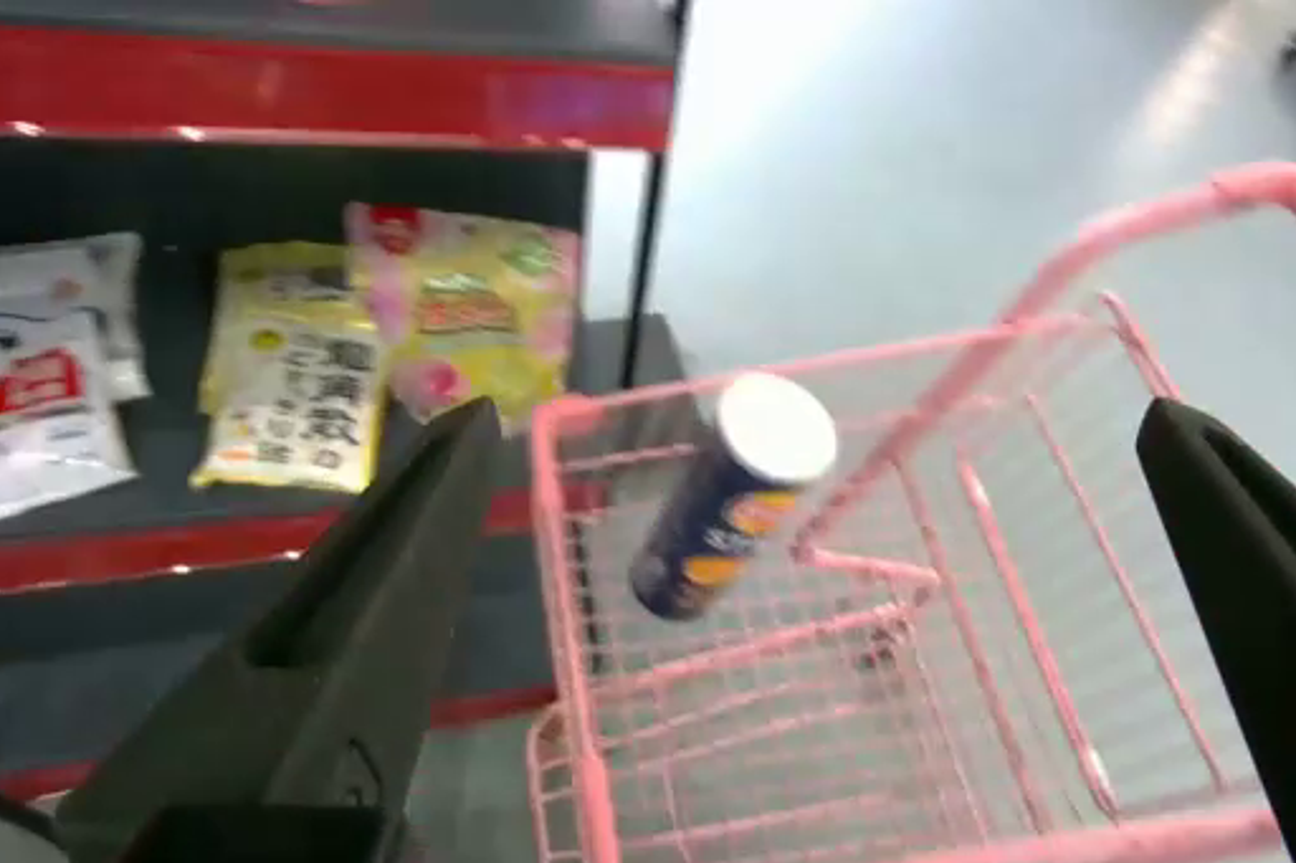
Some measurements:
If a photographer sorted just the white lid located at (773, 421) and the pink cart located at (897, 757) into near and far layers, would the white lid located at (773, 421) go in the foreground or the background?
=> The foreground.
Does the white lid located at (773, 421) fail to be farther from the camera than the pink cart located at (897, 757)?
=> Yes.
